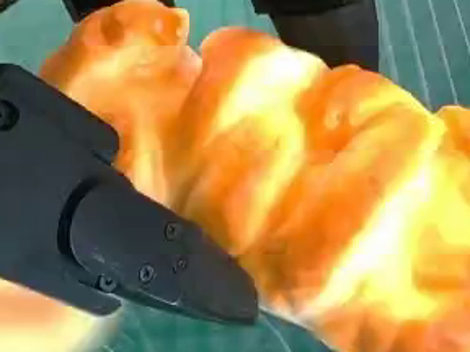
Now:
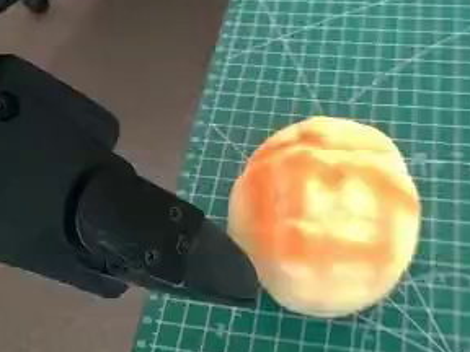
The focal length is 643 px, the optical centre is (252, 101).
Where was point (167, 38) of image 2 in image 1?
hidden
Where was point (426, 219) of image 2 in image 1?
hidden
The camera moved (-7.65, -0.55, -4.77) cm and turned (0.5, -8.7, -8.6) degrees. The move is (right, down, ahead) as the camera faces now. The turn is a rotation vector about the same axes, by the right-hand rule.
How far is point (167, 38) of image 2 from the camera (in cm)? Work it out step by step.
Same point in image 1: hidden, so can't triangulate
Estimated depth ≈ 143.6 cm
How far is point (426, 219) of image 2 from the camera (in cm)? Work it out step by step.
Same point in image 1: hidden, so can't triangulate
Estimated depth ≈ 26.1 cm
